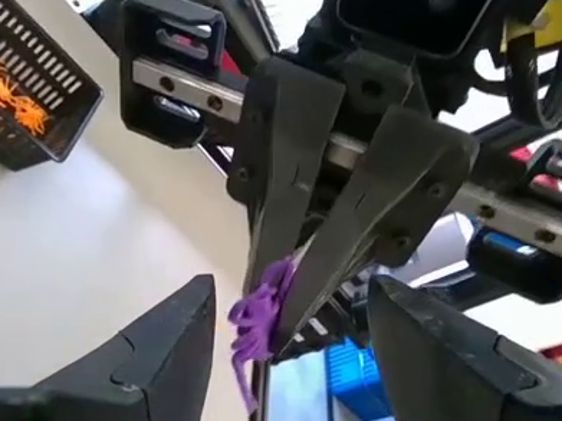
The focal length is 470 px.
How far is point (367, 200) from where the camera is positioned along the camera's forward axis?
134 millimetres

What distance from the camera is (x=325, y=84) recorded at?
14.6 cm

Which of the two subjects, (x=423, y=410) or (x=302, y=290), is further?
(x=302, y=290)

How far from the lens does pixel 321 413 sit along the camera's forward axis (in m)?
2.095

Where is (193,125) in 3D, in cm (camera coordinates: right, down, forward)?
(-3.5, -3.3, 18.1)

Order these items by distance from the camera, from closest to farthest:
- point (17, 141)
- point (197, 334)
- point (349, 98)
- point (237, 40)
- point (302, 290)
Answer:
1. point (197, 334)
2. point (302, 290)
3. point (349, 98)
4. point (17, 141)
5. point (237, 40)

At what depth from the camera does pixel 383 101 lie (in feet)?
0.493

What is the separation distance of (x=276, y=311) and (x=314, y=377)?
2210 mm

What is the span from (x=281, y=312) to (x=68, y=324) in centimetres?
27.1

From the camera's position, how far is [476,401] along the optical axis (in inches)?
2.50

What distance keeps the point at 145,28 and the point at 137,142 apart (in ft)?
1.158

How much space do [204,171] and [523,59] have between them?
18.37 inches

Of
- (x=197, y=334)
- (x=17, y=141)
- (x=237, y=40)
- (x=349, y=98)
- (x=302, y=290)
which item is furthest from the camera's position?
(x=237, y=40)

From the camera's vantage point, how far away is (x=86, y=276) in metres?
0.368

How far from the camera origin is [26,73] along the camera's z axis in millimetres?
370

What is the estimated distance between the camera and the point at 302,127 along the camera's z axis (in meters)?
0.141

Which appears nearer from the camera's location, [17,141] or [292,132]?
[292,132]

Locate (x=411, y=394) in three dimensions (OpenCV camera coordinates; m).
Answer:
(0.023, 0.032, 0.083)

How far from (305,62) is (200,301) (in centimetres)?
9.8

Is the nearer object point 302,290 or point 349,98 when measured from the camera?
point 302,290

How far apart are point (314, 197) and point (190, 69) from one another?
0.072 m

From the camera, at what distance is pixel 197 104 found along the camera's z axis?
17.2cm

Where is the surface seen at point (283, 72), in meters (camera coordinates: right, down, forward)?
(0.001, -0.043, 0.146)
